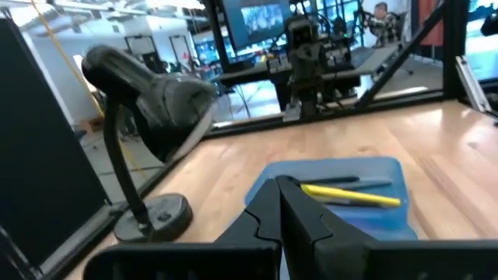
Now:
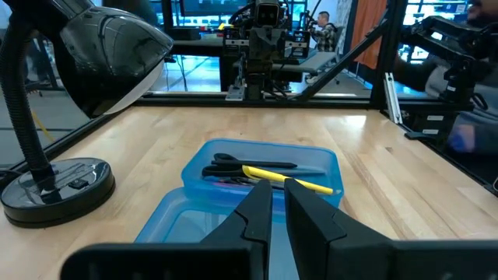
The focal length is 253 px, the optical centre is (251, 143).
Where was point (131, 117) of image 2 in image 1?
[201, 152]
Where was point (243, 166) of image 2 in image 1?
[302, 185]
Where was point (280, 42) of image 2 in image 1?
[321, 55]
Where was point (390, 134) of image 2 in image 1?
[473, 126]
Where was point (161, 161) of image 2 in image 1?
[229, 189]
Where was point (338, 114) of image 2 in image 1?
[405, 114]
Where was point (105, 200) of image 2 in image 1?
[185, 229]
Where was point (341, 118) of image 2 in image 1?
[410, 117]
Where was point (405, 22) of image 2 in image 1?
out of view
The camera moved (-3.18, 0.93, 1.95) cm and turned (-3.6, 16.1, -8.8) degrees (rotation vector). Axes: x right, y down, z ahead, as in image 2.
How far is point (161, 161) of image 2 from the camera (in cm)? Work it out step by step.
In image 1: (229, 189)
Lens distortion: small
Without the rotation = (229, 189) rotated by (3.6, -16.1, 8.8) degrees = (148, 166)
Shift in x = 148 - 161 = -13 px
Pixels from centre = 148 - 251 = -103 px
Depth = (focal length * move right - pixels from centre * move ahead) / shift = (253 * (-3.18) - (-103) * 1.95) / (-13) = (-804.54 - (-200.85)) / (-13) = -603.69 / (-13) = 46.4 cm
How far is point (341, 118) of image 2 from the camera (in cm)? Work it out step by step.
In image 1: (410, 117)
Lens distortion: small
Without the rotation = (410, 117) rotated by (3.6, -16.1, 8.8) degrees = (327, 122)
Shift in x = 327 - 341 = -14 px
Pixels from centre = 327 - 251 = 76 px
Depth = (focal length * move right - pixels from centre * move ahead) / shift = (253 * (-3.18) - 76 * 1.95) / (-14) = (-804.54 - 148.2) / (-14) = -952.74 / (-14) = 68.1 cm
